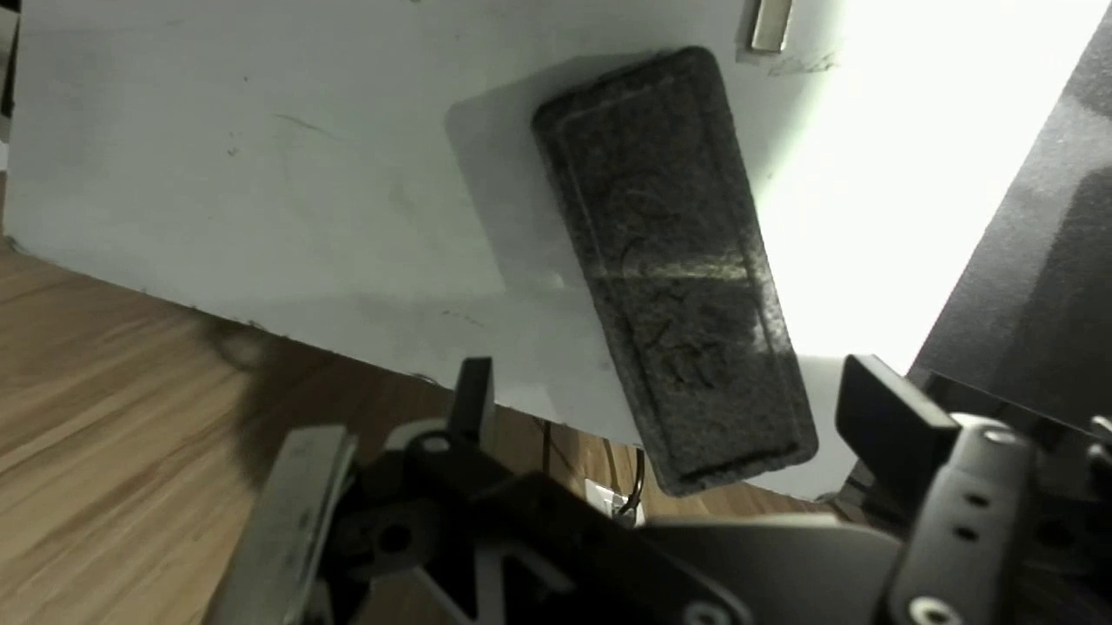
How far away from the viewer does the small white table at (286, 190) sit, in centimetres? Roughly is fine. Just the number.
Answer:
21
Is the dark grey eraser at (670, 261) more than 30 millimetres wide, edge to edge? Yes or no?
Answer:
Yes.
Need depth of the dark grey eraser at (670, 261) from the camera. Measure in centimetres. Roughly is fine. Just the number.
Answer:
20
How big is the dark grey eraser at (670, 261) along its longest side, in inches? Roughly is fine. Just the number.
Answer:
5
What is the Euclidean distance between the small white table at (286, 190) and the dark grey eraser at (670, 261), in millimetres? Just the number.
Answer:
127
